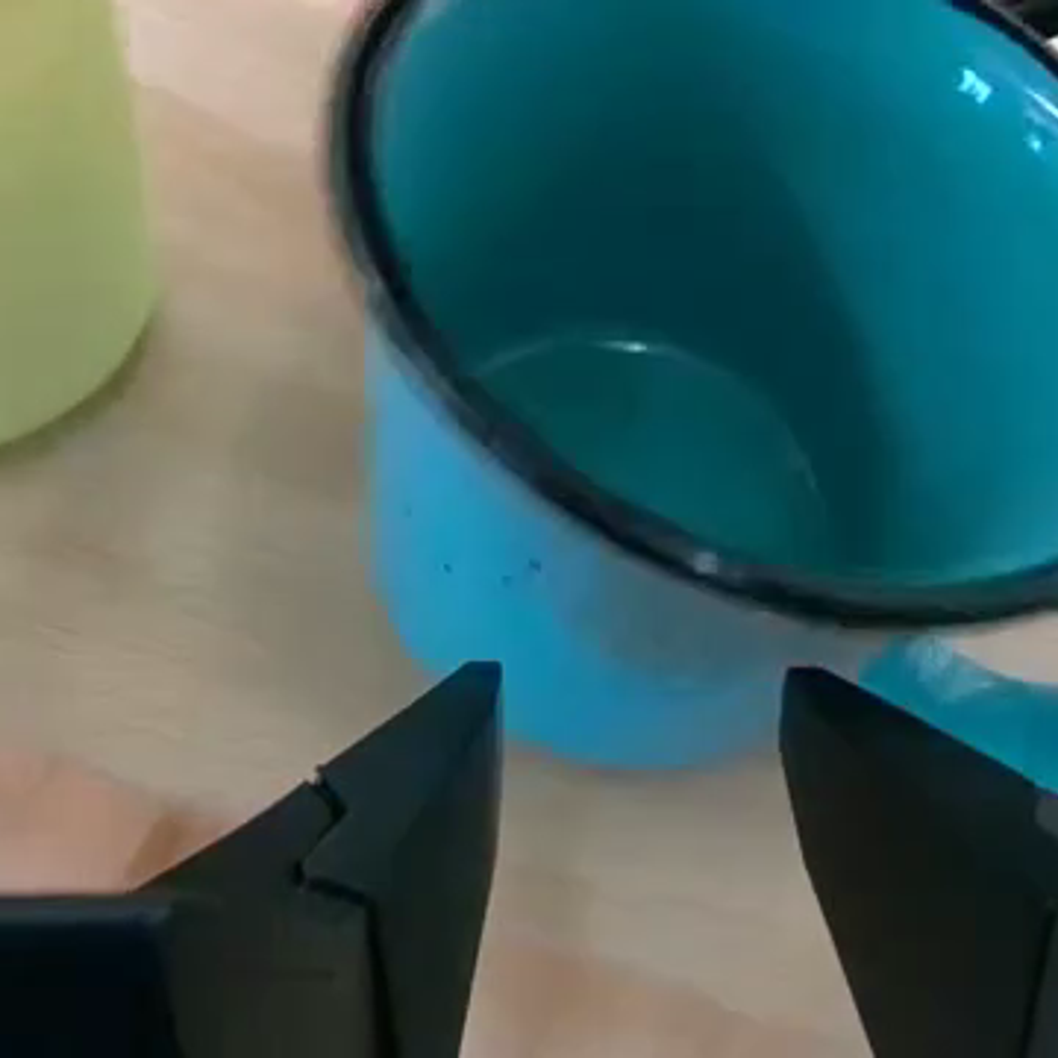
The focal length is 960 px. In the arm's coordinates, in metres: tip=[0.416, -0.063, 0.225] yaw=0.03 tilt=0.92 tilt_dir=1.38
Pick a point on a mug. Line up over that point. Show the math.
Mug: pixel (803, 351)
Spot straight below the gripper: (648, 703)
Gap right in the picture ~ 0.041 m
Gap up in the picture ~ 0.080 m
Picture right, in the arm's axes = (cos(yaw), sin(yaw)) = (cos(0.03), sin(0.03)) = (1.000, 0.030)
Picture up, in the arm's axes = (-sin(yaw), cos(yaw)) = (-0.030, 1.000)
Move = gap right * picture right + gap up * picture up = 0.041 * (1.000, 0.030) + 0.080 * (-0.030, 1.000) = (0.039, 0.081) m
Target = tip + move = (0.416, -0.063) + (0.039, 0.081) = (0.455, 0.018) m
Distance to move = sqrt(0.039**2 + 0.081**2) = 0.090 m
Lined up before moving (within 0.02 m)? 0.090 >= 0.02, so no
